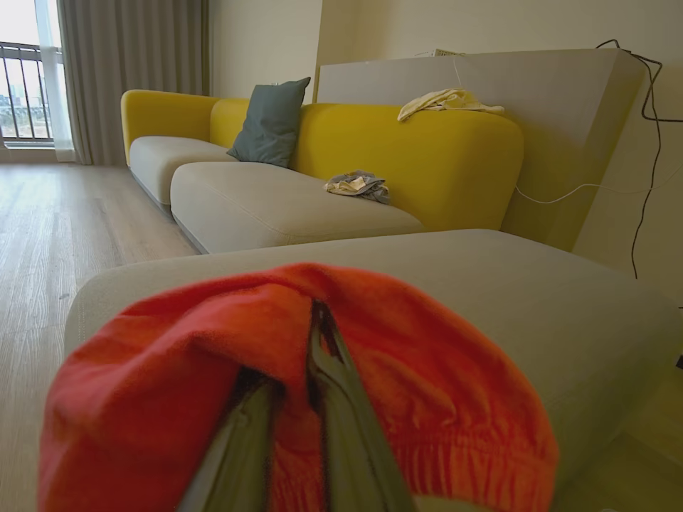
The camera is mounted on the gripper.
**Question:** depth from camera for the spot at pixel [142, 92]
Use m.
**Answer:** 2.333 m

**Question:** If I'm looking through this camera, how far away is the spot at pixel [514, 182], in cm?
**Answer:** 116.6 cm

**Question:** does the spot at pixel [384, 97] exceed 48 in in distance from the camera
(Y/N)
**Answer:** Y

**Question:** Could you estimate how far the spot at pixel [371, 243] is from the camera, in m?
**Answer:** 0.773 m

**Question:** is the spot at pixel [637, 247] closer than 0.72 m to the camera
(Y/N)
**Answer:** N

